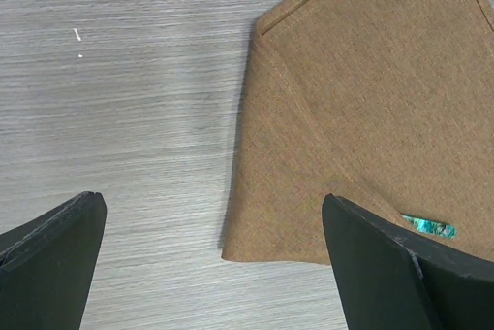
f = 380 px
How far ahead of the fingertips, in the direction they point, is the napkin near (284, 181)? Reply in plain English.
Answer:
Projected onto the approach axis, the distance from the fingertips to the napkin near (284, 181) comes to 11.3 cm.
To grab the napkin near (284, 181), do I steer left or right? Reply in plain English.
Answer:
Relative to the end effector, the napkin near (284, 181) falls on the right.
